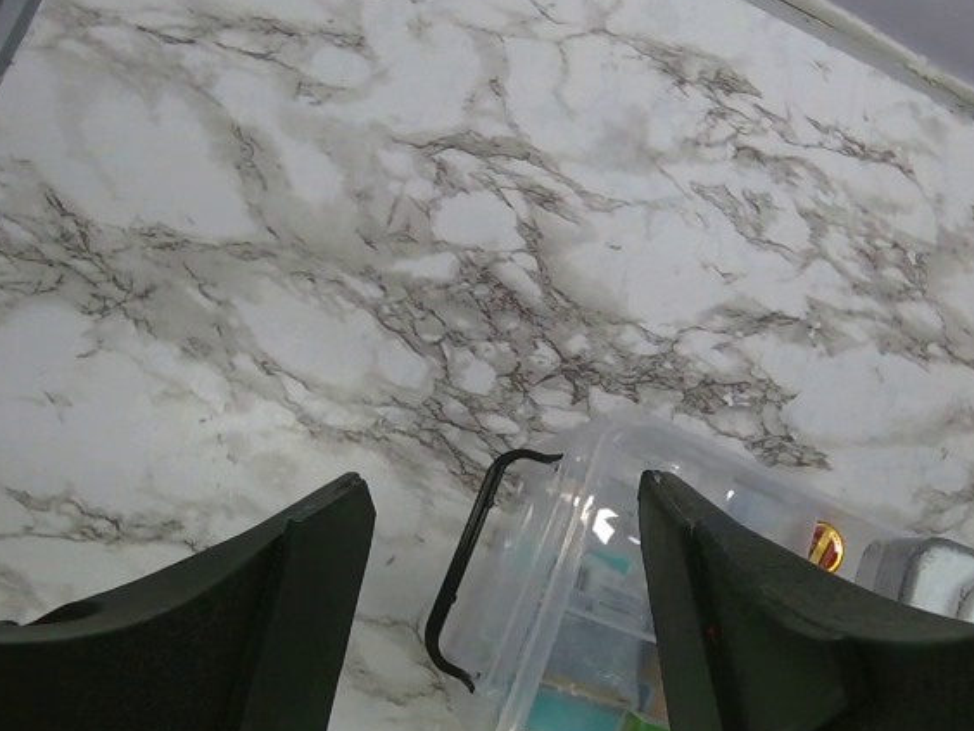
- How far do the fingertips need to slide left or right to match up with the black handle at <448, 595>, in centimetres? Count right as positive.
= -3
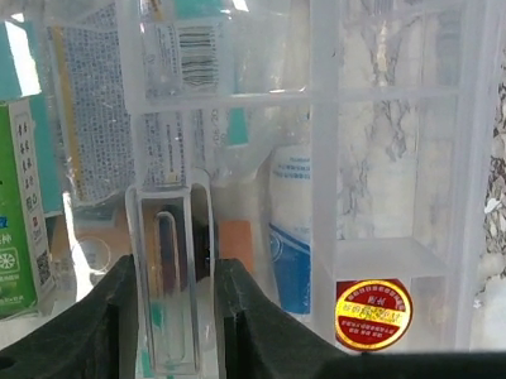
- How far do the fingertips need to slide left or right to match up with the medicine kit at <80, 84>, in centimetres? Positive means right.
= -4
